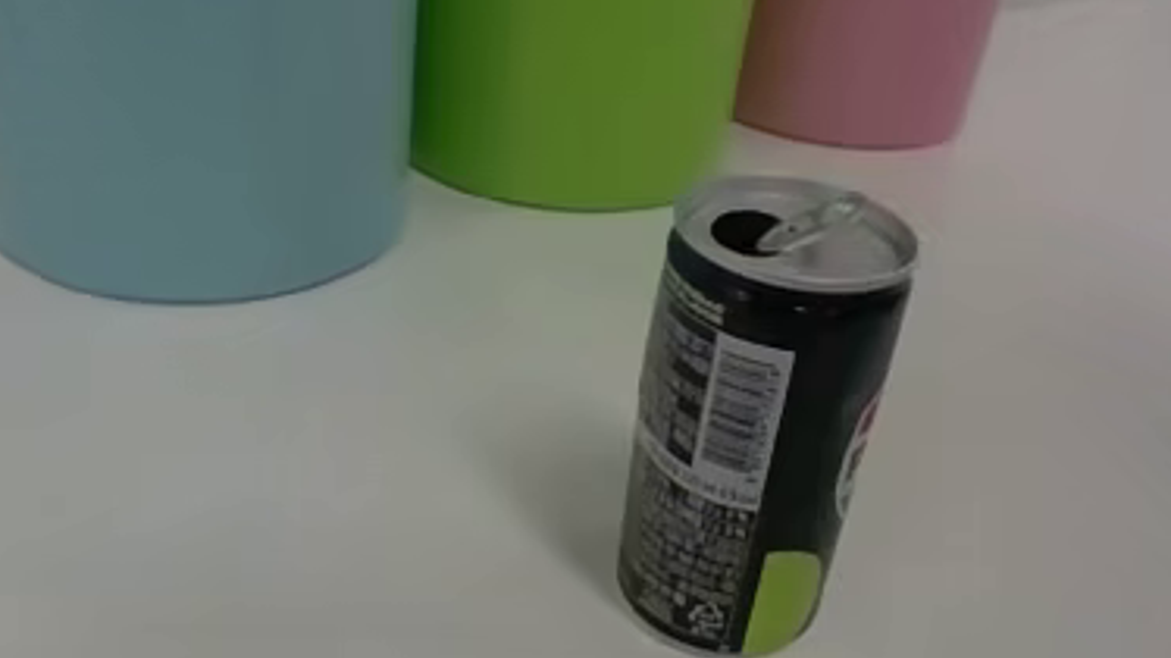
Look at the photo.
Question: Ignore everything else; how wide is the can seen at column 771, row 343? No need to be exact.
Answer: 2 inches

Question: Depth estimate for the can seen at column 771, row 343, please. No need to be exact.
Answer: 10 inches

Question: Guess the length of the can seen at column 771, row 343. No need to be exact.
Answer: 4 inches

